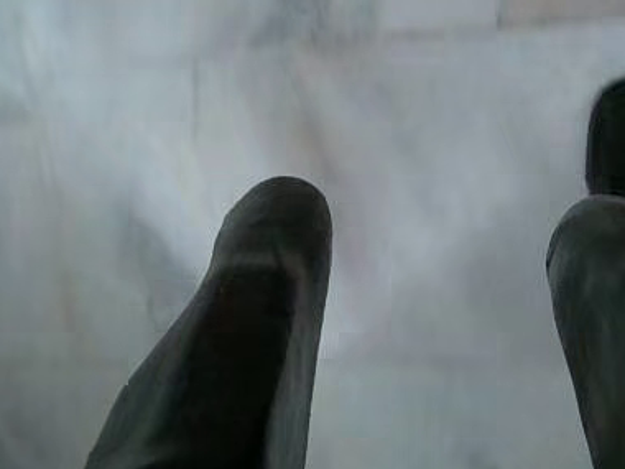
1. Does the spot at pixel (408, 305) lie farther from the camera than the spot at pixel (599, 218)?
yes
2. The spot at pixel (356, 58) is how far from the camera? A rough figure will do. Don't use digits.
sixty-three centimetres
3. From the spot at pixel (170, 143), how far is the spot at pixel (408, 305)? A rough figure will do. Don't use digits.
twenty-nine centimetres
4. So how far is the spot at pixel (365, 264) from the spot at pixel (599, 218)? A rough figure will do. Don't use digits.
fifty-eight centimetres
5. How far is it from the spot at pixel (474, 157) over to the spot at pixel (356, 58)? A rough figure will do. Don't use digits.
fifteen centimetres
